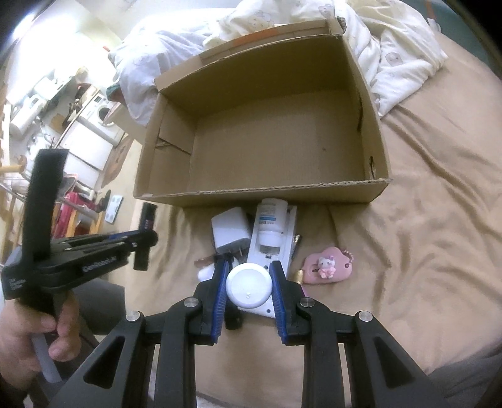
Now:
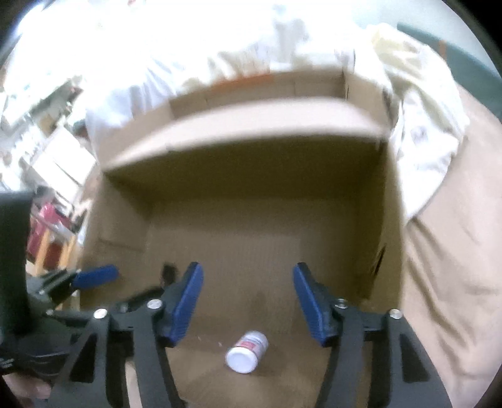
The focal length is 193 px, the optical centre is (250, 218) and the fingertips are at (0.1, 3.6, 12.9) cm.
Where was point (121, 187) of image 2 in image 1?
[172, 103]
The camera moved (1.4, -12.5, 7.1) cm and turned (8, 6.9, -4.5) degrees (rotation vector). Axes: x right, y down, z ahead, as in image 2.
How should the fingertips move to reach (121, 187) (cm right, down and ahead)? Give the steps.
In image 1: (172, 103)
Lens distortion: too large to triangulate
Depth by eye: about 19.9 cm
Right of the camera: about -16.0 cm
Down from the camera: about -3.8 cm
Offset = (right, down, depth) - fingertips = (-16.0, -3.8, 19.9) - (0.1, 3.6, 12.9) = (-16.1, -7.4, 7.0) cm
Would the fingertips close on that exact spot? no
